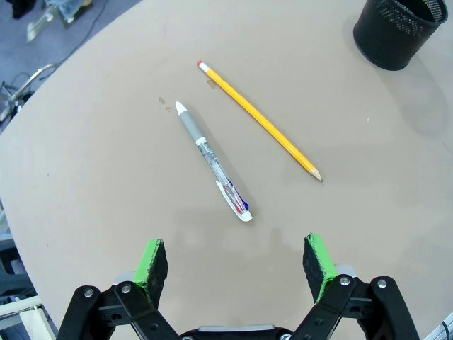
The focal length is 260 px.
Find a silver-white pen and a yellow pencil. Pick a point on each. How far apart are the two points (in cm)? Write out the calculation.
Silver-white pen: pixel (213, 161), depth ≈ 24.7 cm
Yellow pencil: pixel (258, 120), depth ≈ 24.6 cm
Difference across the image ≈ 6.0 cm
Depth difference = 24.7 − 24.6 = 0.1 cm
Total distance = √(difference across the image² + depth difference²) = √(6.0² + 0.1²) = 6.0 cm
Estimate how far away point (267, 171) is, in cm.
24.4
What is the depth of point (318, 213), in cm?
23.2
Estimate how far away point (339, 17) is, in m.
0.25
